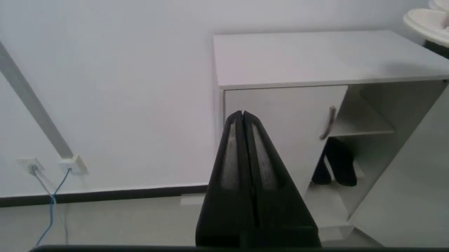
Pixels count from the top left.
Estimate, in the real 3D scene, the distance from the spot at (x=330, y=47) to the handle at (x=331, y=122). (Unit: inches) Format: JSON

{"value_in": 6.4}

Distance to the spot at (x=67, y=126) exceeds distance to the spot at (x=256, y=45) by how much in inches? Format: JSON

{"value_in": 9.8}

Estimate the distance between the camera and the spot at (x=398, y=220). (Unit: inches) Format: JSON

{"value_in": 26.8}

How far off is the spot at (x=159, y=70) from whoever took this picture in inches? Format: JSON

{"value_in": 25.8}

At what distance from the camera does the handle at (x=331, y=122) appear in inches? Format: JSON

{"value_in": 18.5}

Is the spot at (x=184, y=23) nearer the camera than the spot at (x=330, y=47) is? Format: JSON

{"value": false}

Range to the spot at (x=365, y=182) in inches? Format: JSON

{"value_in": 28.8}

